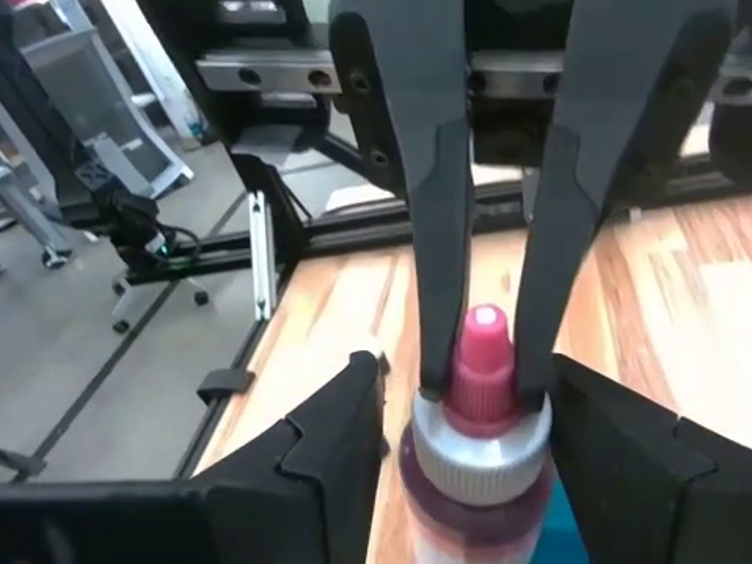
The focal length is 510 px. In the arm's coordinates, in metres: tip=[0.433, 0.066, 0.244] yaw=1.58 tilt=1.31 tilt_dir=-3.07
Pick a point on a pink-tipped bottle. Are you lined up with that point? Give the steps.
Pink-tipped bottle: pixel (473, 446)
Where the gripper would land, going straight down: (464, 370)
Gap right in the picture ≈ 0.000 m
Gap up in the picture ≈ -0.023 m
Picture right, in the arm's axes = (cos(yaw), sin(yaw)) = (cos(1.58), sin(1.58)) = (-0.009, 1.000)
Picture up, in the arm's axes = (-sin(yaw), cos(yaw)) = (-1.000, -0.009)
Move = gap right × picture right + gap up × picture up = 0.000 × (-0.009, 1.000) + (-0.023) × (-1.000, -0.009) = (0.023, 0.000) m
Target = tip + move = (0.433, 0.066) + (0.023, 0.000) = (0.456, 0.066) m
Length of the move = √(0.023² + 0.000²) = 0.023 m
Lined up (within 0.02 m)? 0.023 ≥ 0.02, so no
